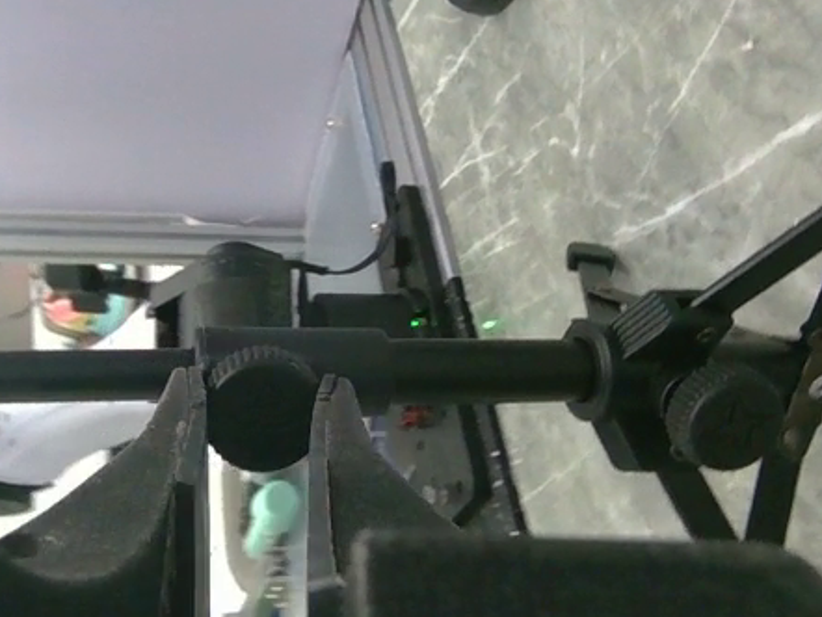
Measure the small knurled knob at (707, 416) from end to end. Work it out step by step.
Actual span ≈ 2.3 cm
Opposite edges: (664, 416), (783, 416)
Span in pixels = 783 - 664 = 119 px
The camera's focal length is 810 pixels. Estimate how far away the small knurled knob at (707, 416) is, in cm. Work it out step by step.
Depth = focal length · actual span / span in pixels = 810 · 2.3 / 119 = 15.7 cm
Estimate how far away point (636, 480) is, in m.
0.277
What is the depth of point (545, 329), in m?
0.342
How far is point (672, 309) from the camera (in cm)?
16.7
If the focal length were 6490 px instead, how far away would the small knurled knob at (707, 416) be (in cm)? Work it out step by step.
Depth = focal length · actual span / span in pixels = 6490 · 2.3 / 119 = 125.4 cm
